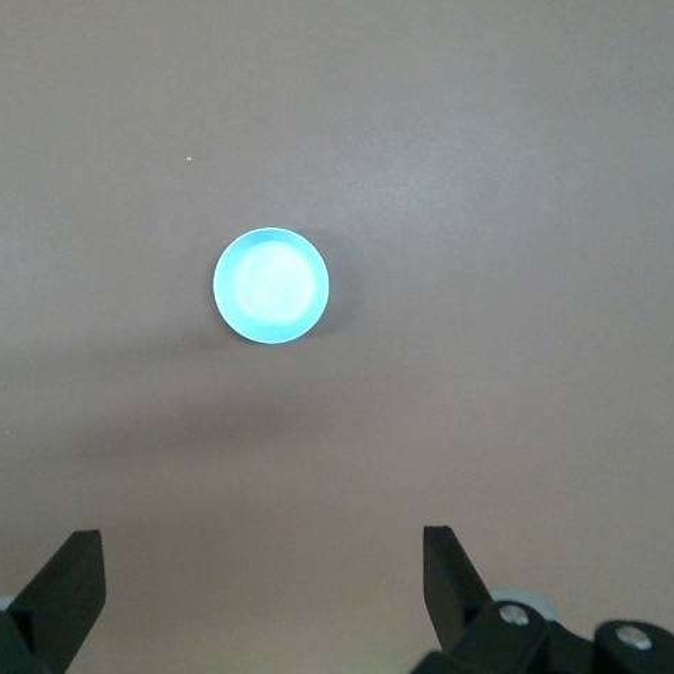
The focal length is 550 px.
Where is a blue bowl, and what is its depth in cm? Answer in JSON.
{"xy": [273, 287], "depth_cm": 60.6}
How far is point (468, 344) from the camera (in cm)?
61.2
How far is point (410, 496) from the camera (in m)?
0.643
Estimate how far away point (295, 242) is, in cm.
58.9
